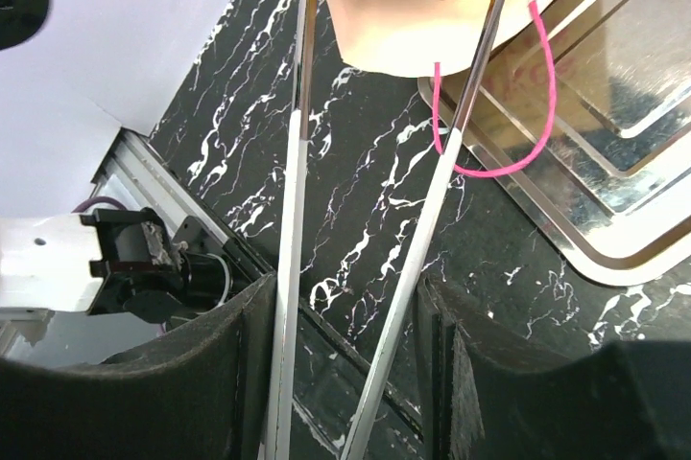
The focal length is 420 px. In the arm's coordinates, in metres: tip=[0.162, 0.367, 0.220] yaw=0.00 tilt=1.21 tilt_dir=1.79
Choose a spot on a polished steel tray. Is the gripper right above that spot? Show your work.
Polished steel tray: pixel (651, 172)
Going straight down, the gripper lands at: (486, 317)
Gap right in the image ≈ 0.122 m
Gap up in the image ≈ 0.092 m
Image right, in the arm's axes = (cos(yaw), sin(yaw)) = (cos(0.00), sin(0.00)) = (1.000, 0.000)
Image up, in the arm's axes = (-sin(yaw), cos(yaw)) = (0.000, 1.000)
Move = gap right × image right + gap up × image up = 0.122 × (1.000, 0.000) + 0.092 × (0.000, 1.000) = (0.122, 0.092) m
Target = tip + move = (0.162, 0.367) + (0.122, 0.092) = (0.284, 0.459) m
Distance to move = √(0.122² + 0.092²) = 0.153 m
Lined up (within 0.02 m)? 0.153 ≥ 0.02, so no
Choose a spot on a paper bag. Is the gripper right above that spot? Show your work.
Paper bag: pixel (399, 35)
Going straight down, the gripper lands at: (486, 317)
Gap right in the image ≈ -0.018 m
Gap up in the image ≈ 0.186 m
Image right, in the arm's axes = (cos(yaw), sin(yaw)) = (cos(0.00), sin(0.00)) = (1.000, 0.000)
Image up, in the arm's axes = (-sin(yaw), cos(yaw)) = (0.000, 1.000)
Move = gap right × image right + gap up × image up = -0.018 × (1.000, 0.000) + 0.186 × (0.000, 1.000) = (-0.018, 0.186) m
Target = tip + move = (0.162, 0.367) + (-0.018, 0.186) = (0.144, 0.553) m
Distance to move = √((-0.018)² + 0.186²) = 0.187 m
Lined up (within 0.02 m)? 0.187 ≥ 0.02, so no
